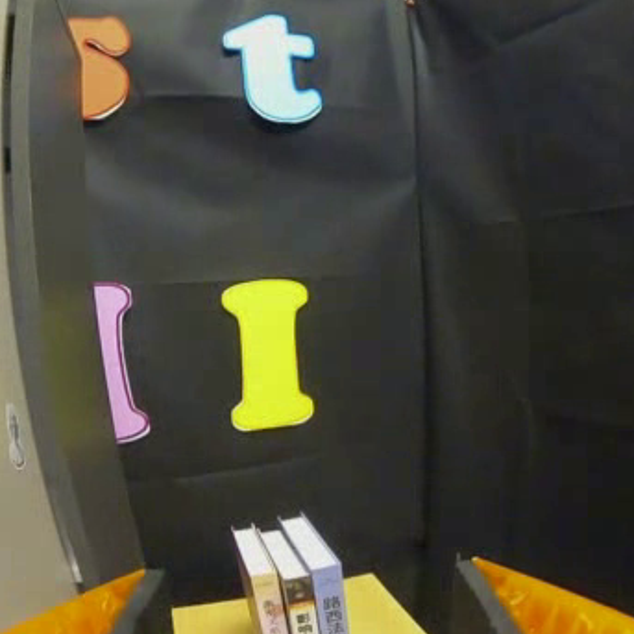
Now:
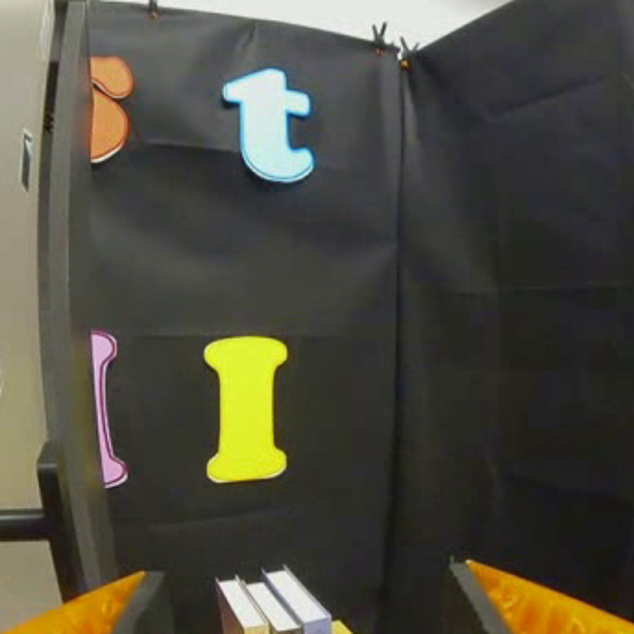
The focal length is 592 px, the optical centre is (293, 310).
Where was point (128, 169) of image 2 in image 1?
[131, 122]
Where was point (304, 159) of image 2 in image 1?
[311, 100]
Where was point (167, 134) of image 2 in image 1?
[167, 85]
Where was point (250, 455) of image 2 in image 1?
[275, 402]
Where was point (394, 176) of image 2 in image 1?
[409, 111]
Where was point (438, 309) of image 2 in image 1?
[462, 245]
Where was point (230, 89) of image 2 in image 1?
[229, 37]
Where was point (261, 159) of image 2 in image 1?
[267, 103]
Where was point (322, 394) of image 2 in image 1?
[348, 335]
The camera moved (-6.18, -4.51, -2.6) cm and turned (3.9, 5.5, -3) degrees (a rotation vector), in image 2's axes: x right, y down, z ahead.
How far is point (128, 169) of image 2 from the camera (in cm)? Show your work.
Same point in image 1: (131, 122)
Lens distortion: too large to triangulate
Depth ~ 97.0 cm
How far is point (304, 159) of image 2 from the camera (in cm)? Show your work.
Same point in image 1: (311, 100)
Lens distortion: too large to triangulate
Depth ~ 108.8 cm
